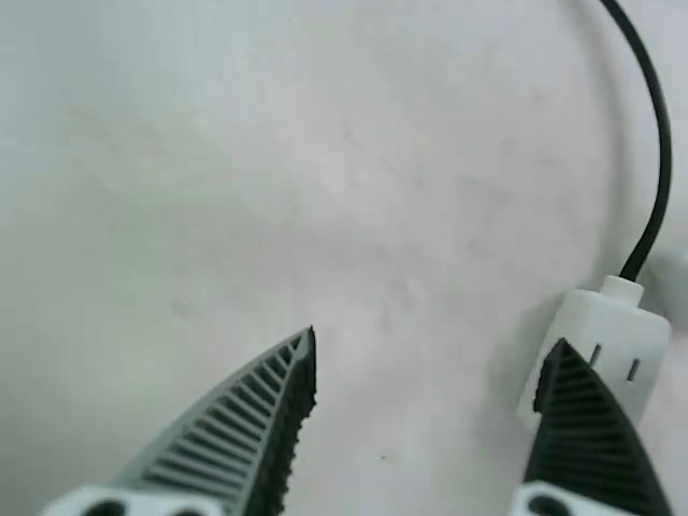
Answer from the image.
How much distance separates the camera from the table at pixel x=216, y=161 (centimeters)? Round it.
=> That's 17cm.
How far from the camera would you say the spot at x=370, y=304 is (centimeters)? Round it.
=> 17cm, roughly.
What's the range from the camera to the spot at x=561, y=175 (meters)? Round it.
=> I'd say 0.16m.
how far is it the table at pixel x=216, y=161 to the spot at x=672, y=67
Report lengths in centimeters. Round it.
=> Straight line: 16cm.
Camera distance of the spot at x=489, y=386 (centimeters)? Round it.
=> Approximately 17cm.
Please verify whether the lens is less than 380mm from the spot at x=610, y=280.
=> yes
